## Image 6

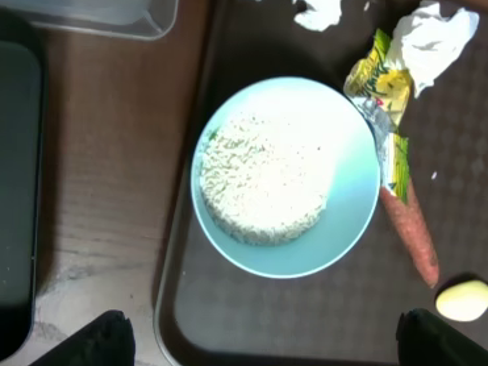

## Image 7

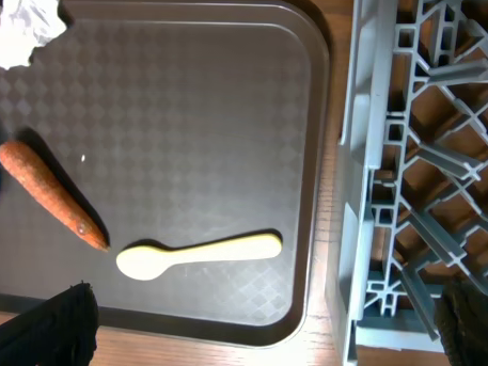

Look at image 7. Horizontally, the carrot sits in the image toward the left.
